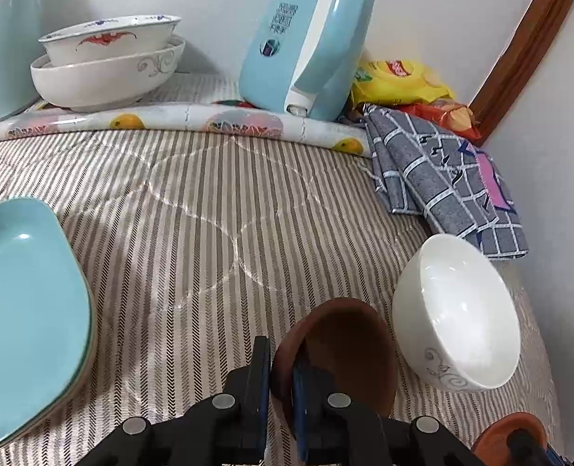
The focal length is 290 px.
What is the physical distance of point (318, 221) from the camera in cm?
25.4

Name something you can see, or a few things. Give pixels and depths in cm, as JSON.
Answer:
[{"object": "dark brown bowl", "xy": [344, 349], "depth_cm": 12.6}, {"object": "white bowl", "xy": [456, 312], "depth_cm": 21.0}, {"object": "striped quilt", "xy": [190, 209], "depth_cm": 21.9}]

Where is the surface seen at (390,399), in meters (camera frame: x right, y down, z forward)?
(0.047, 0.073, 0.107)

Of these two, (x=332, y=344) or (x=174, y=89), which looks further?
(x=174, y=89)

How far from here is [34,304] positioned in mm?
120

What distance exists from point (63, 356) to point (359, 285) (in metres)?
0.21

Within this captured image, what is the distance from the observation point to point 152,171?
23.2 cm

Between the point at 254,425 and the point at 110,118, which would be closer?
the point at 254,425

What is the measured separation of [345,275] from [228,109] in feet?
0.67

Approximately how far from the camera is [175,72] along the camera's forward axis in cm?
38.1

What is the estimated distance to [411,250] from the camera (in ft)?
0.89

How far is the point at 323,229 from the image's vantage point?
0.25 m

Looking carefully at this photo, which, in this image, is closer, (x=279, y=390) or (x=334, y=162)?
(x=279, y=390)

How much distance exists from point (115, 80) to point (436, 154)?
1.220 ft

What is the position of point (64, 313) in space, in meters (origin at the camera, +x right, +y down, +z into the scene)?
(-0.124, 0.040, 0.120)

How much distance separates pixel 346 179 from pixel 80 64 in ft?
0.99

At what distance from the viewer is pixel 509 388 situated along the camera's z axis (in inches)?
8.02

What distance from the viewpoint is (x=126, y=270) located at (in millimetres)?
171
